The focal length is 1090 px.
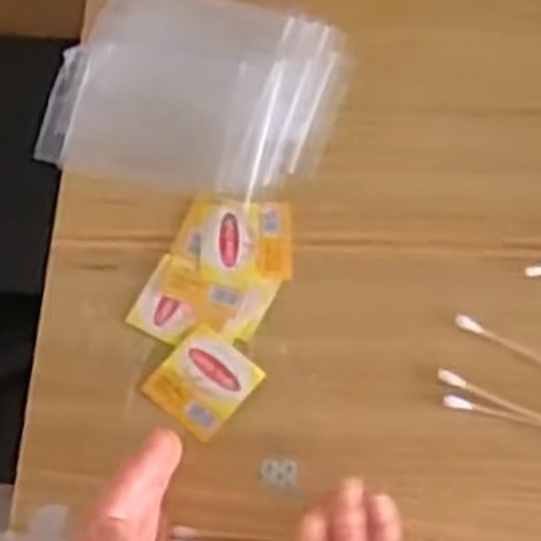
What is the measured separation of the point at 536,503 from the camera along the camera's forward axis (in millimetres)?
492

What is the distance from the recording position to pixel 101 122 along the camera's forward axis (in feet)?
1.839

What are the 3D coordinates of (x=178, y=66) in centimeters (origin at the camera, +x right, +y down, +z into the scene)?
(-4.8, -10.6, 56.9)

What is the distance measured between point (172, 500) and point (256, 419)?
0.055 m

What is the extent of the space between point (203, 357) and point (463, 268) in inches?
5.29

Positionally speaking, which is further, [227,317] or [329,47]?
[329,47]

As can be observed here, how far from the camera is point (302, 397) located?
512mm

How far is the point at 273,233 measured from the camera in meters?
0.547

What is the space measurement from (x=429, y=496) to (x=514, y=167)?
0.179 m

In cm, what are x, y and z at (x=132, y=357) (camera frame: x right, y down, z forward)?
(-6.6, 4.2, 52.0)

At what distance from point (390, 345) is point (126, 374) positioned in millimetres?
127

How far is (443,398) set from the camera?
1.680 ft

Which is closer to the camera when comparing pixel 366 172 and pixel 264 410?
pixel 264 410

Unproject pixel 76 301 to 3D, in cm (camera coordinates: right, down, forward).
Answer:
(-9.6, 1.5, 53.2)

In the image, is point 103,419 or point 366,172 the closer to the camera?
point 103,419

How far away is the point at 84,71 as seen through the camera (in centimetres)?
57.2

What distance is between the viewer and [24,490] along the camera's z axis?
49.1cm

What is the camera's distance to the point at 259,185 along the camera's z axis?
0.558 m

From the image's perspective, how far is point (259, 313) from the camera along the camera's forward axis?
0.529 metres

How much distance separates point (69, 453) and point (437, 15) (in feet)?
1.052
